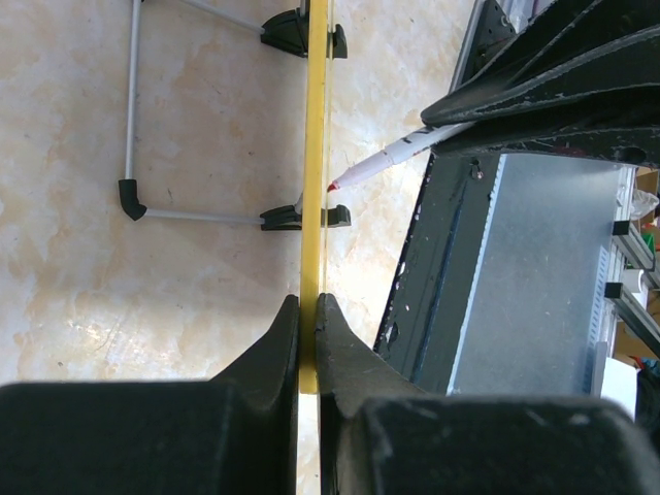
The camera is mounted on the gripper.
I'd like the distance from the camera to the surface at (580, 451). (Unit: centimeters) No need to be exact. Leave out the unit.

3

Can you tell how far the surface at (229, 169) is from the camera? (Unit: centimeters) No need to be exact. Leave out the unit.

32

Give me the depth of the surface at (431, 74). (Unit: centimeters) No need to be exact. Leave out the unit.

50

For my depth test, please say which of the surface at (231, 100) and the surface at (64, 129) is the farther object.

surface at (231, 100)

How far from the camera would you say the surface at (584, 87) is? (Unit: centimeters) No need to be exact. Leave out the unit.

16

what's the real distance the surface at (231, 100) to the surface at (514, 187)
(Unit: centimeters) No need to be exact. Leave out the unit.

42

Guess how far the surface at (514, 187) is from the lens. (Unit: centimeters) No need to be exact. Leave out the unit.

60

